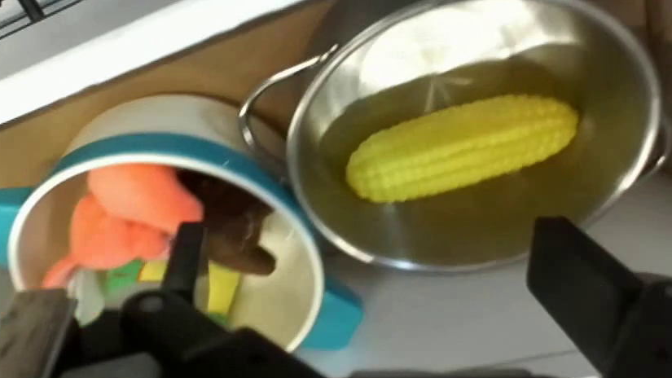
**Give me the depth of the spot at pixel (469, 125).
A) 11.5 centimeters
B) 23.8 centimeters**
B

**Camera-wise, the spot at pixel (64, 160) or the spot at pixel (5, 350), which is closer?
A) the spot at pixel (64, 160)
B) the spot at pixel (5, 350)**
B

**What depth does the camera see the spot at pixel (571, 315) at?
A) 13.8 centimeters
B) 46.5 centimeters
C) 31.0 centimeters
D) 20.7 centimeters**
A

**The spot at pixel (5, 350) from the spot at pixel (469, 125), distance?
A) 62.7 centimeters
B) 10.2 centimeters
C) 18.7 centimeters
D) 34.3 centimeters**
C

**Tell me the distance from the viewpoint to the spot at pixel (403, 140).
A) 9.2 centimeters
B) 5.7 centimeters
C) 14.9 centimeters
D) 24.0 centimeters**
D

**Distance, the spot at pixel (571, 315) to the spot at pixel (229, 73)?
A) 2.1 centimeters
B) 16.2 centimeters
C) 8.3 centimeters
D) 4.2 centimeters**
B

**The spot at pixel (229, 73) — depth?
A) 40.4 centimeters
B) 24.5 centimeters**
B

